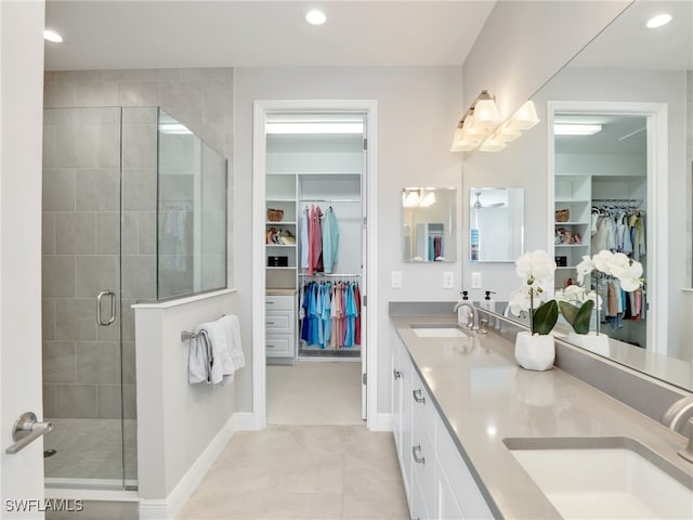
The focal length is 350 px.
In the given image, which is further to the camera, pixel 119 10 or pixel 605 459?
pixel 119 10

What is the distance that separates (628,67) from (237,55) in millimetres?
2366

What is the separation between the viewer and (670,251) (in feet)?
3.07

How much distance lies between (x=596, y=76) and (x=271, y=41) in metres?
1.97

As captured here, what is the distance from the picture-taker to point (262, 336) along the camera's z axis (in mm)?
2742

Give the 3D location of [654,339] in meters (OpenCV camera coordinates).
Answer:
(0.88, 0.23, 1.01)

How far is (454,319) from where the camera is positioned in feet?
8.29

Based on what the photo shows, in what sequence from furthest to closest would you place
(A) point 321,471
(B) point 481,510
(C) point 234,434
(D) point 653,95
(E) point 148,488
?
(C) point 234,434, (A) point 321,471, (E) point 148,488, (D) point 653,95, (B) point 481,510

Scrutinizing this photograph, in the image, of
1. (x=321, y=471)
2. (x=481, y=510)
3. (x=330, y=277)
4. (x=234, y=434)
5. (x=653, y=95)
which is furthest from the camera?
(x=330, y=277)

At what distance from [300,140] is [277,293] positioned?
192 cm

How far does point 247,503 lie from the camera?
1.89 metres

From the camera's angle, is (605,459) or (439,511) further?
(439,511)

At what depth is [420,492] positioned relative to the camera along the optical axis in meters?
1.40

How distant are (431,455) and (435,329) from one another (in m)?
1.18

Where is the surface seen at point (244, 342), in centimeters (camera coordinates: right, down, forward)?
(-79, 64, 273)

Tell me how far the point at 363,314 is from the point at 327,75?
185 cm

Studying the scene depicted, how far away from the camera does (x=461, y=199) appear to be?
2.69 m

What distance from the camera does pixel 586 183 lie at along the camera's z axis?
124 centimetres

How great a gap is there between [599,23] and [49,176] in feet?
10.3

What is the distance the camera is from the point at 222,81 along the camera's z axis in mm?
2709

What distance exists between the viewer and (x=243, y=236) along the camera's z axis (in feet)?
8.90

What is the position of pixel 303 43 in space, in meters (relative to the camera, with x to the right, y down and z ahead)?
(-0.29, -1.46, 2.40)
